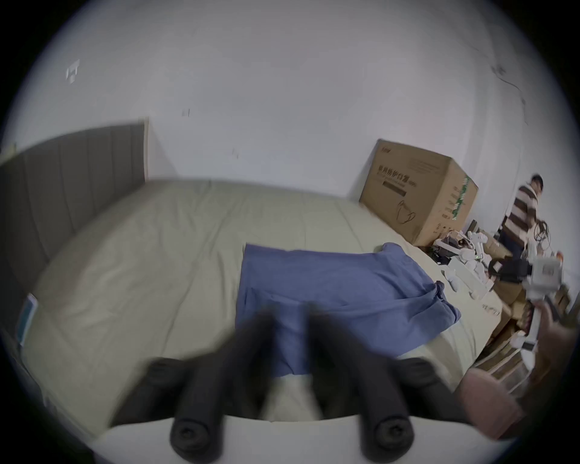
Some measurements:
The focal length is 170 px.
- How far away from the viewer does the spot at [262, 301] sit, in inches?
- 12.6 in.
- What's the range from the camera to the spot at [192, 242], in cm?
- 42.6 cm.
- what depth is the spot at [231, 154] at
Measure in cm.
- 90.8 cm.
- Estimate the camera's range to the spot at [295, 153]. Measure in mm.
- 984 mm.
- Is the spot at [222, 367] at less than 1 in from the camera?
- Nope.
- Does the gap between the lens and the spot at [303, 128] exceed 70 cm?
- Yep.
